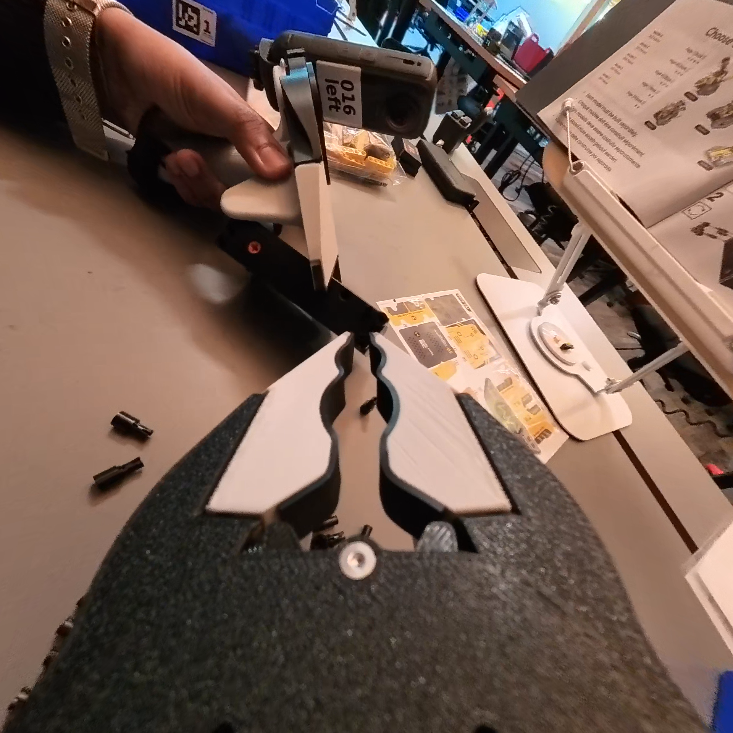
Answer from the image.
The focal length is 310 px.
Is the instruction booklet @ column 654, row 99 located more distant from the camera compared to point column 120, row 511? Write 1 for yes and 0 for no. 1
From this vantage point, how far off is the block @ column 349, row 305 (inches)? 7 inches
Give me the range from the camera to point column 28, row 80. Answer in inches. 7 inches
